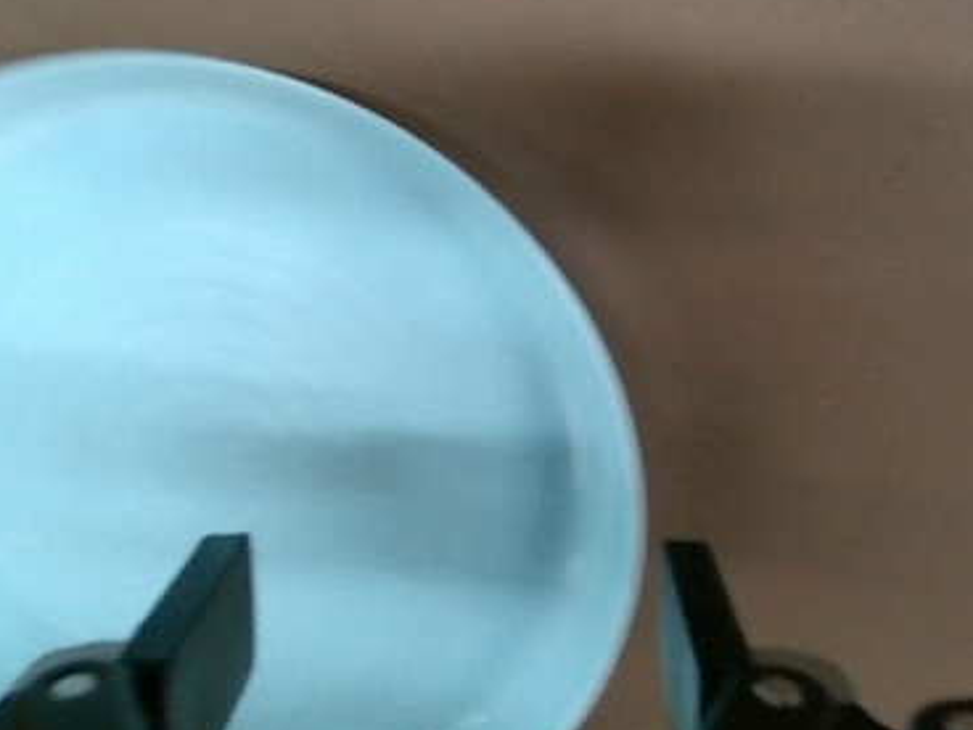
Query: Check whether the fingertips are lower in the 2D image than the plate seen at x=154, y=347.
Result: yes
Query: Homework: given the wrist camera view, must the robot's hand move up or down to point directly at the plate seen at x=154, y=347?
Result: up
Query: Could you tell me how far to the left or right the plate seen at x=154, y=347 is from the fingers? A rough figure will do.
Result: left 67 mm
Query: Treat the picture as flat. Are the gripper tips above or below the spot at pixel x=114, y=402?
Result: below
